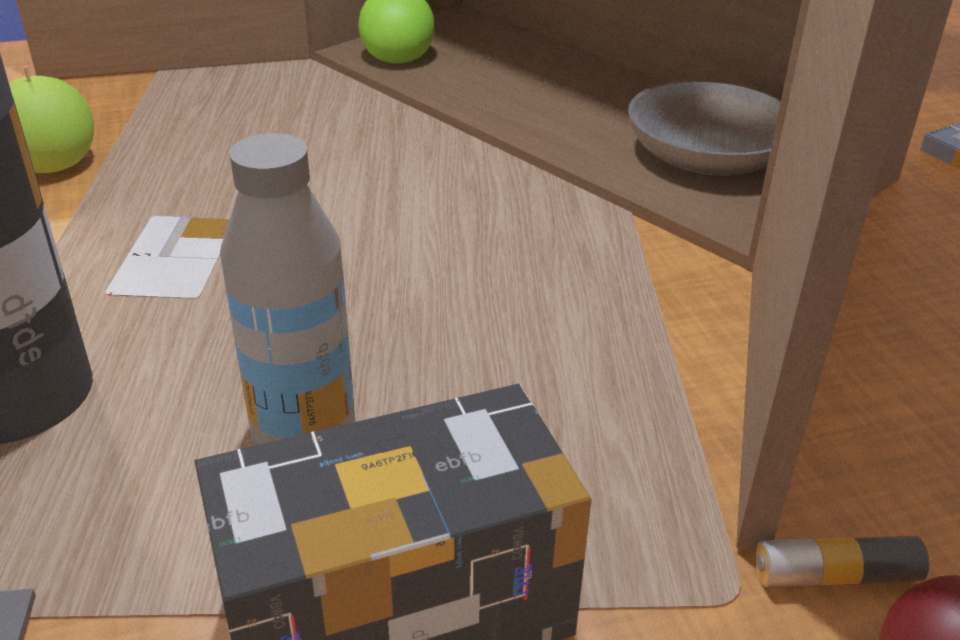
Tell me the distance from the viewpoint to the bottle at (285, 294). Answer in a sentence.
Answer: The bottle at (285, 294) is at a depth of 15.7 inches.
Tell me the distance from the viewpoint to the surface at (512, 547). Answer in a sentence.
Answer: The surface at (512, 547) is at a depth of 13.2 inches.
Tell me the distance from the viewpoint to the bowl at (706, 125). Answer in a sentence.
Answer: The bowl at (706, 125) is at a depth of 28.1 inches.
Tell me the distance from the viewpoint to the card at (171, 258). Answer in a sentence.
Answer: The card at (171, 258) is at a depth of 23.2 inches.
Tell me the distance from the viewpoint to the box at (402, 528). Answer in a sentence.
Answer: The box at (402, 528) is at a depth of 12.8 inches.
Tell me the distance from the viewpoint to the surface at (337, 52). Answer in a sentence.
Answer: The surface at (337, 52) is at a depth of 32.7 inches.
Farther one, the surface at (397, 158) or the surface at (494, 421)? Answer in a sentence.
Answer: Looking at the surface at (397, 158) and the surface at (494, 421), the one further back is the surface at (397, 158).
